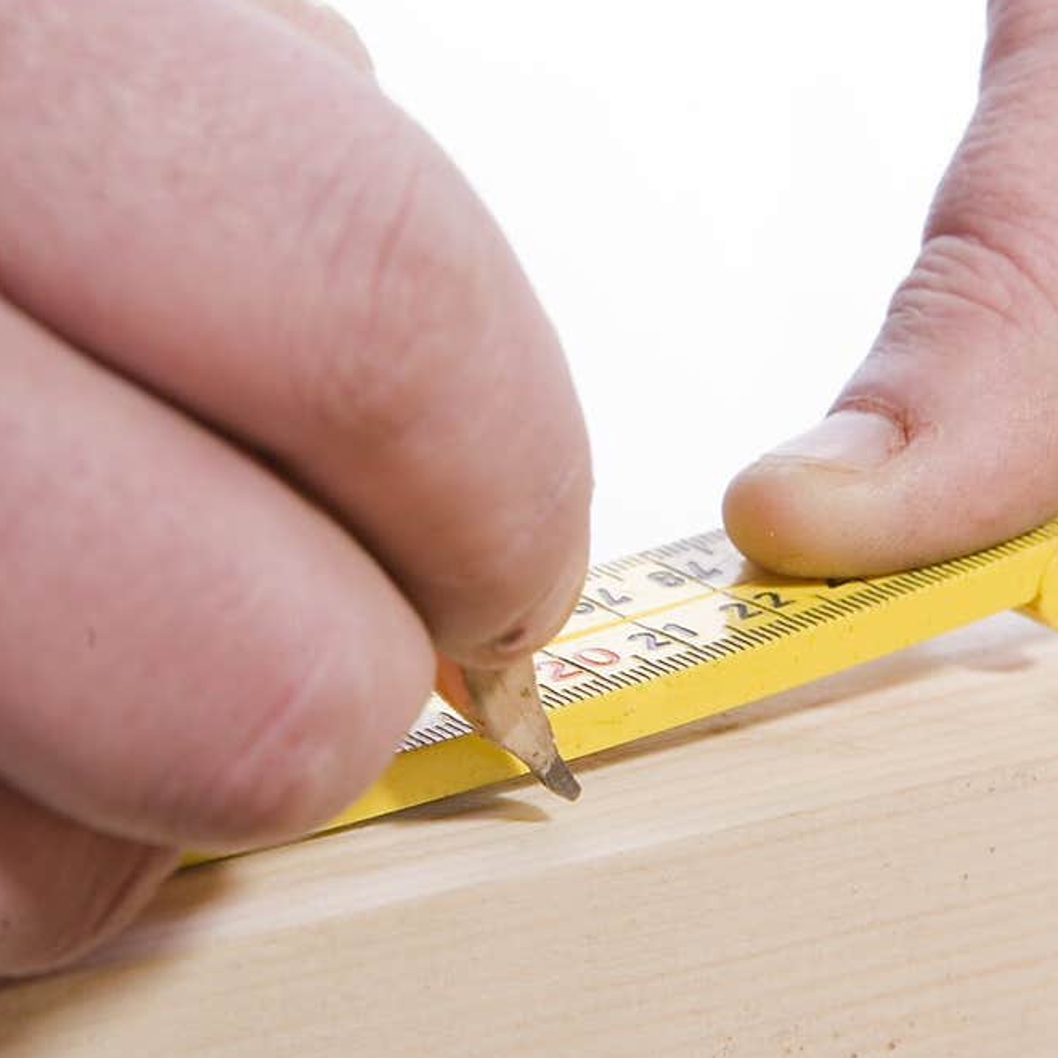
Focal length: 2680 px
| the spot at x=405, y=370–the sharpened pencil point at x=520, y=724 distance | 0.059 meters |
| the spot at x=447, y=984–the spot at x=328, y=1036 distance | 0.012 meters |
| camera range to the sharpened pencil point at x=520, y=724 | 0.272 meters |
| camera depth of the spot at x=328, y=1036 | 0.256 meters |
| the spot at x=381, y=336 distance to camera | 0.224 meters |
